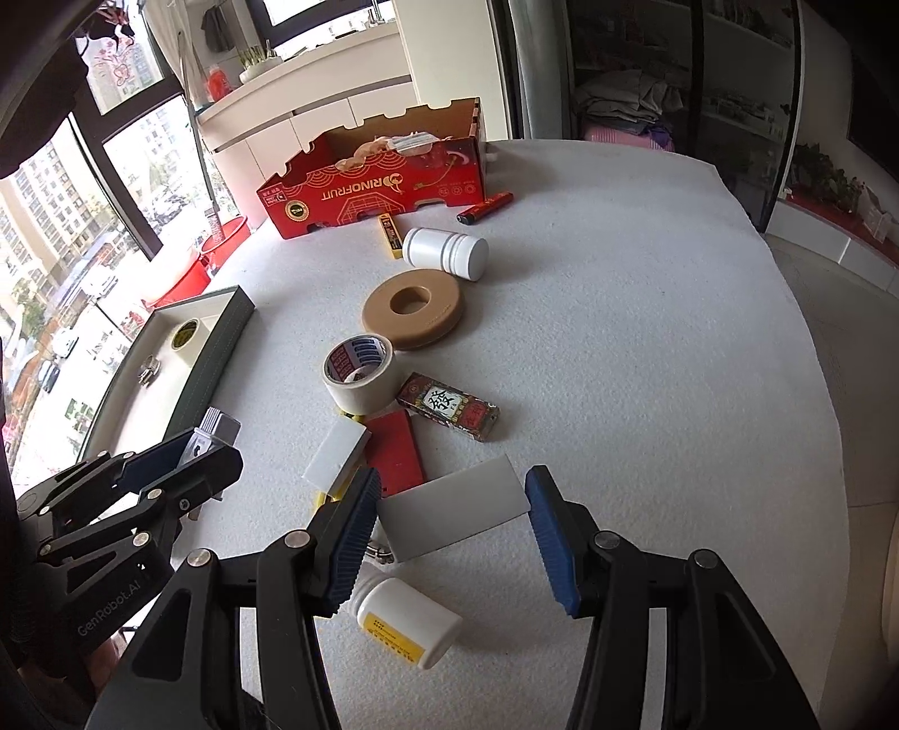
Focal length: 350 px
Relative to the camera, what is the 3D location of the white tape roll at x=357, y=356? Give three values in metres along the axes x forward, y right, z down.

(0.248, -0.071, -0.021)

